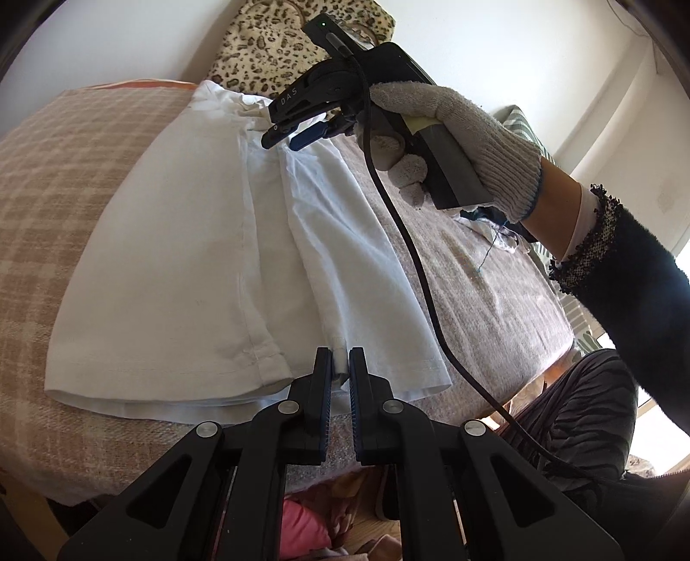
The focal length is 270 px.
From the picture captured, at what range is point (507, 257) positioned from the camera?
0.475 meters

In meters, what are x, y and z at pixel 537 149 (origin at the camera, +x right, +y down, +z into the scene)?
(0.140, -0.098, 0.131)

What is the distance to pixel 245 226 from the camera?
164mm

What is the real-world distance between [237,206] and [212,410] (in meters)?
0.137

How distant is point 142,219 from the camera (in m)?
0.129

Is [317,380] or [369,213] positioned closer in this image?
[317,380]

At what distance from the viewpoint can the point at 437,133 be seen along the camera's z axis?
0.151 m

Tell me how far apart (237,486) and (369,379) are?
0.196 ft

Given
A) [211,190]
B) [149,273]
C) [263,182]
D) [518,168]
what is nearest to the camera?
[149,273]

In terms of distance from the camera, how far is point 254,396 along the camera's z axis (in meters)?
0.101

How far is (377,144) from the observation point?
0.176 meters

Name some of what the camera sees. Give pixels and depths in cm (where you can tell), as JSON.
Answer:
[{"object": "white T-shirt", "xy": [194, 259], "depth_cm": 13.2}, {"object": "plaid blanket", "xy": [64, 181]}]

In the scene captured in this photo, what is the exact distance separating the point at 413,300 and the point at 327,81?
17.0 centimetres

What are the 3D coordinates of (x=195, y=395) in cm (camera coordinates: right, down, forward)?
(-6.0, 4.5, 9.1)

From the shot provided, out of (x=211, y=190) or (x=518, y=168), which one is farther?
(x=211, y=190)

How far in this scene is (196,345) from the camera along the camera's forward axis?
0.105 meters

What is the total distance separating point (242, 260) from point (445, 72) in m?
0.838

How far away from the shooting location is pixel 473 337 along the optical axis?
222 mm
